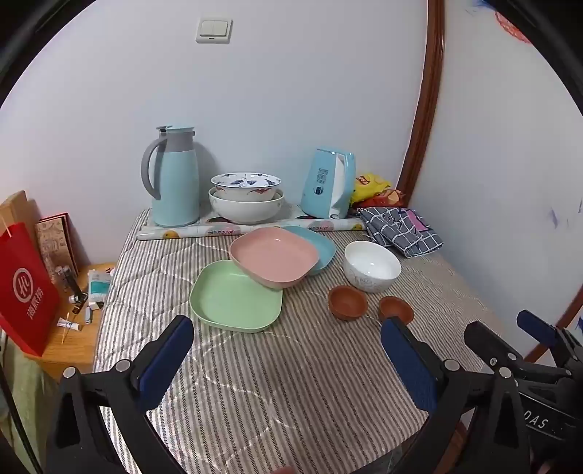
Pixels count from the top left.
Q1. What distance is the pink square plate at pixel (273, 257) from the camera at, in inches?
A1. 16.3

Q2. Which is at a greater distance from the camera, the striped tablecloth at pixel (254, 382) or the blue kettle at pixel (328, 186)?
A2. blue kettle

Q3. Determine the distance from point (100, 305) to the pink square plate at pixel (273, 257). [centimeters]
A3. 49.7

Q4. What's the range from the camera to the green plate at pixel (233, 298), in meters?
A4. 0.355

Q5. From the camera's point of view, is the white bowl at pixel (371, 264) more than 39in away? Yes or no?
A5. No.

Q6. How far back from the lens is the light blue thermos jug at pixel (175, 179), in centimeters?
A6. 43.8

